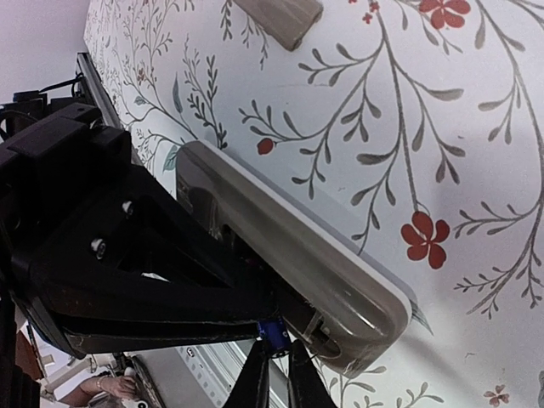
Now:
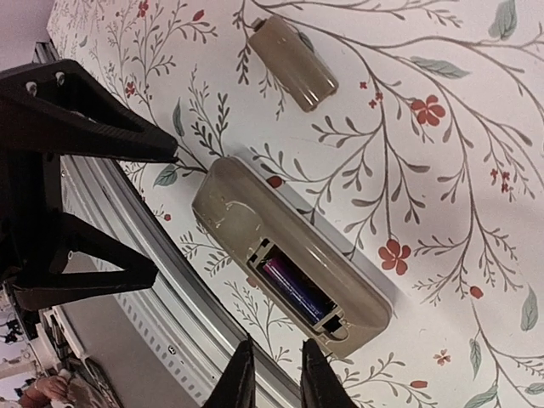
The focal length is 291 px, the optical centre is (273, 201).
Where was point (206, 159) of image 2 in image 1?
[201, 132]
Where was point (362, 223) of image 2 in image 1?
[375, 190]
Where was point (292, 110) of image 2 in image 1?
[276, 52]
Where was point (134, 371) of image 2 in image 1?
[168, 372]
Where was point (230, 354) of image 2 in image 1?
[243, 362]
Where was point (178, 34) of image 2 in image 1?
[172, 9]
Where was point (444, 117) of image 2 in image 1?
[471, 13]
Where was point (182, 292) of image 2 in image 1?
hidden
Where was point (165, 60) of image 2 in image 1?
[164, 39]
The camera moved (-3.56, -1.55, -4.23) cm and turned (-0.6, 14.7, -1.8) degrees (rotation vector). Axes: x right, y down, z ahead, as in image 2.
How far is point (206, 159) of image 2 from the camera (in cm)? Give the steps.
Match in image 1: (201, 132)
Lens distortion: small
Corrected for the turn = (201, 132) rotated by (0.6, -14.7, 1.8) degrees = (117, 118)
Shift in x = 117 - 206 = -89 px
Pixels from centre = 117 - 273 = -156 px
Depth = (focal length * move right - pixels from centre * move ahead) / shift = (291 * (-3.56) - (-156) * (-4.23)) / (-89) = (-1035.96 - 659.88) / (-89) = -1695.84 / (-89) = 19.1 cm
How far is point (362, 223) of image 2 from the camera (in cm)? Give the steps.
Match in image 1: (375, 190)
Lens distortion: small
Corrected for the turn = (375, 190) rotated by (0.6, -14.7, 1.8) degrees = (297, 190)
Shift in x = 297 - 362 = -65 px
Pixels from centre = 297 - 273 = 24 px
Depth = (focal length * move right - pixels from centre * move ahead) / shift = (291 * (-3.56) - 24 * (-4.23)) / (-65) = (-1035.96 - (-101.52)) / (-65) = -934.44 / (-65) = 14.4 cm
